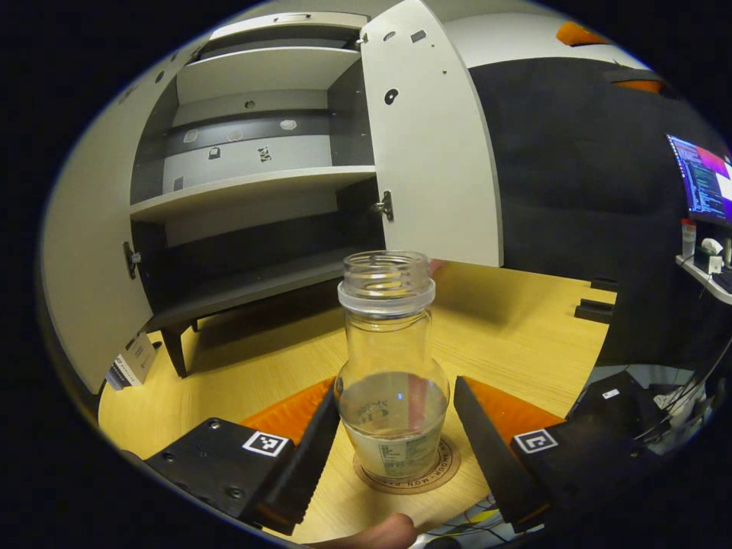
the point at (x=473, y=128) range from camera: 22 centimeters
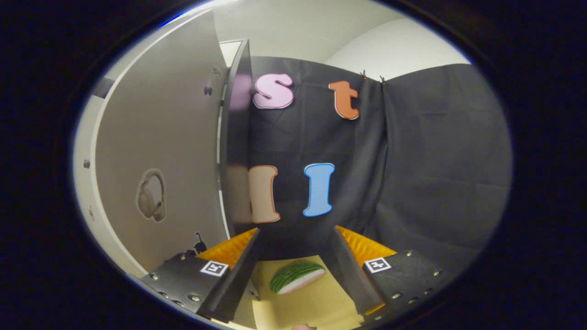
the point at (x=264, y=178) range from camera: 65 centimeters
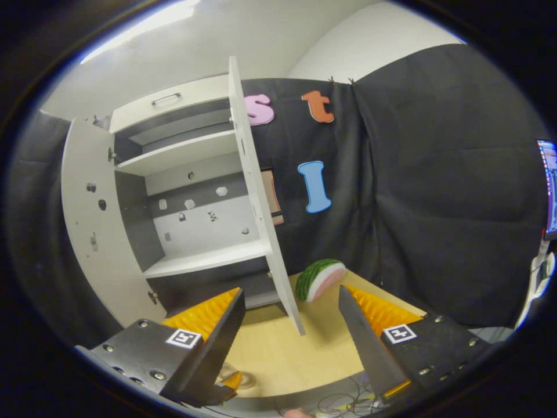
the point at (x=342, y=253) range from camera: 108 centimeters
